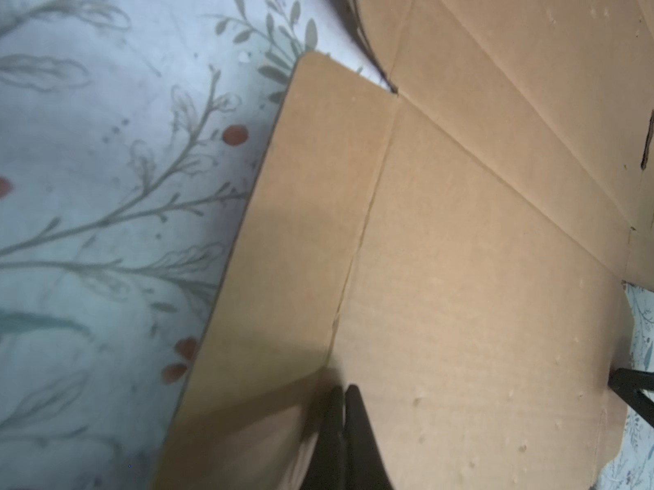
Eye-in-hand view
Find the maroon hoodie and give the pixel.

Not in view.

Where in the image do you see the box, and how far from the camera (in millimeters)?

column 482, row 254, 124 mm

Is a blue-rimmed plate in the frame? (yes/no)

No.

